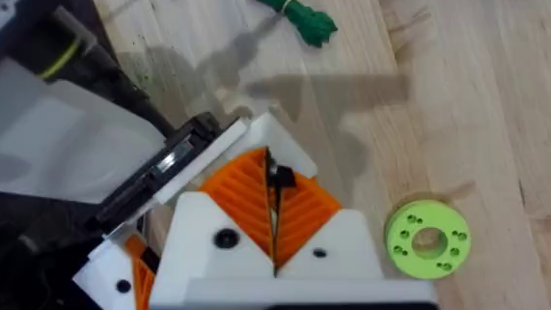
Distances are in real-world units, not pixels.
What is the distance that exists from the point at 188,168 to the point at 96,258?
96 millimetres

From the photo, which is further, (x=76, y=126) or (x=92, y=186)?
(x=92, y=186)

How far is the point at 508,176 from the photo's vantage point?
387mm

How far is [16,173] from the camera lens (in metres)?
0.15

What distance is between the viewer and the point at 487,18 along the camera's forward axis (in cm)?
35.8

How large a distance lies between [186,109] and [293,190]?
251 mm

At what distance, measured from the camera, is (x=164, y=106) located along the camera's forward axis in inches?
15.55

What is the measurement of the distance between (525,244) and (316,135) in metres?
0.26

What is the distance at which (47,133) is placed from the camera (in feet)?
0.49

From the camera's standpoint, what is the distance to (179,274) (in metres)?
0.12

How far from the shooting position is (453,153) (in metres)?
0.39

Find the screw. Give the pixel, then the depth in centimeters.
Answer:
(276, 182), 17.9 centimeters

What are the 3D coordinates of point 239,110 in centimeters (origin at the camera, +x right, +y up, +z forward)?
(-4.0, 4.9, 39.1)

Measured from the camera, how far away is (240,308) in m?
0.10

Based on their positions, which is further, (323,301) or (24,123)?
(24,123)

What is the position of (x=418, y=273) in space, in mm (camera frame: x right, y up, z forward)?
(157, -131, 394)

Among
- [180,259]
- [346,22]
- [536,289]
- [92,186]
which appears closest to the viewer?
[180,259]

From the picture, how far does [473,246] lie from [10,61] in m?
0.45
